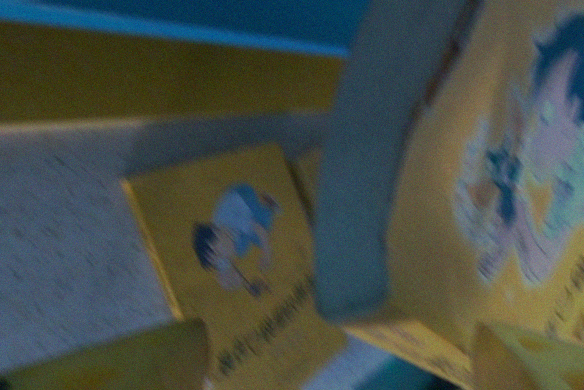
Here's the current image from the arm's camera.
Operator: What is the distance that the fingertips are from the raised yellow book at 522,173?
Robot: Distance is 71 mm.
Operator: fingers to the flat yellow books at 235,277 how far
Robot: About 249 mm from the flat yellow books at 235,277.
